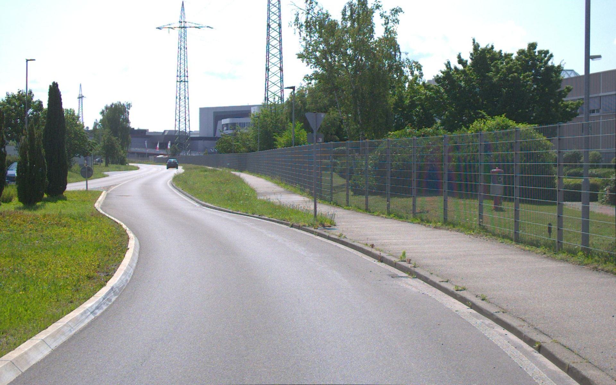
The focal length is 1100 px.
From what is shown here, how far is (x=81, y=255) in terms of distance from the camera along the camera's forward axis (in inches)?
649

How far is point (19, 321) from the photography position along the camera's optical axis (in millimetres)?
10179

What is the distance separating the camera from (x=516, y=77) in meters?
64.9

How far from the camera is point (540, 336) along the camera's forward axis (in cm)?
986

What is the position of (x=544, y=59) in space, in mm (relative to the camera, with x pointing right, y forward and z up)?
(14496, 66853, 7781)

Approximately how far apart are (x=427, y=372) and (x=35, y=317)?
4033 mm

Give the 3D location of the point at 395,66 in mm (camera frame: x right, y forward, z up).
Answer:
(3940, 48300, 5308)

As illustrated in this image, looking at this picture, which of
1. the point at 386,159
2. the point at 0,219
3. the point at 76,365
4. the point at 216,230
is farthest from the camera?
the point at 386,159

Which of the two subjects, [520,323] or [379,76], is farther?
[379,76]

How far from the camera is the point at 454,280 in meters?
14.7

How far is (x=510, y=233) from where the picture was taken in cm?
2063

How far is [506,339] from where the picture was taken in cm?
1012

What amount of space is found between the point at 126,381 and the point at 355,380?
1.67 metres

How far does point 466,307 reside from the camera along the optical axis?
12497mm

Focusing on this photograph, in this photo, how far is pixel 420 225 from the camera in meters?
25.6

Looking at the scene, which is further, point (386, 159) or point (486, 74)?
point (486, 74)

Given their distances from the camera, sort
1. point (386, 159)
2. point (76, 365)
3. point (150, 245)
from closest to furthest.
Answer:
point (76, 365), point (150, 245), point (386, 159)

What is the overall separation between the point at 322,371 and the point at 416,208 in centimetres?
2425

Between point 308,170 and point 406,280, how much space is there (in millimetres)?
33596

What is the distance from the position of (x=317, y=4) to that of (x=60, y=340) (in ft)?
134

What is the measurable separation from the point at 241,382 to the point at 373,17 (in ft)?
135

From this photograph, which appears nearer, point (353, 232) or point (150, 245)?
point (150, 245)

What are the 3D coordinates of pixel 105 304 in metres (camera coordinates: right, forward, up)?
(-2.11, 11.56, -1.21)
